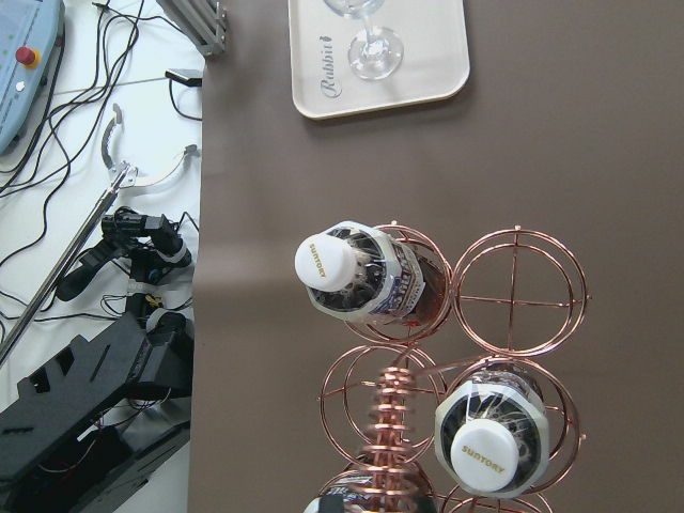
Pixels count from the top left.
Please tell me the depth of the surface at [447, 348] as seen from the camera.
56.1 centimeters
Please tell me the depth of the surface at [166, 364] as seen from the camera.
61.2 centimeters
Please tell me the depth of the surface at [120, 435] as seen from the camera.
70.9 centimeters
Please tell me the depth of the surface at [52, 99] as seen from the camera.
86.2 centimeters
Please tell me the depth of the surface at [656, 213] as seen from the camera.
53.2 centimeters
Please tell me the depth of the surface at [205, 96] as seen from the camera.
67.5 centimeters
